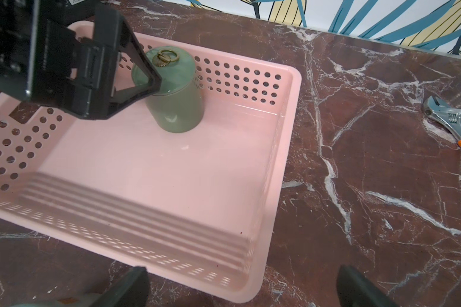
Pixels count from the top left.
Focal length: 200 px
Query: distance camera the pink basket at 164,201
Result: Roughly 271 mm.
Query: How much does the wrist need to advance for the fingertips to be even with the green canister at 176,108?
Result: The green canister at 176,108: 205 mm.
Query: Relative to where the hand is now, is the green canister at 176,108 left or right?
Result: Left, no doubt.
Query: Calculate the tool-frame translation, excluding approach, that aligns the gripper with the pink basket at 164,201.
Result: You'd move 106 mm left and 77 mm down.
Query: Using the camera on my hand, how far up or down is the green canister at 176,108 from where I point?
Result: I'd say 28 mm up.
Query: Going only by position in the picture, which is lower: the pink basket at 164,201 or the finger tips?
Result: In the picture, the finger tips appear lower than the pink basket at 164,201.
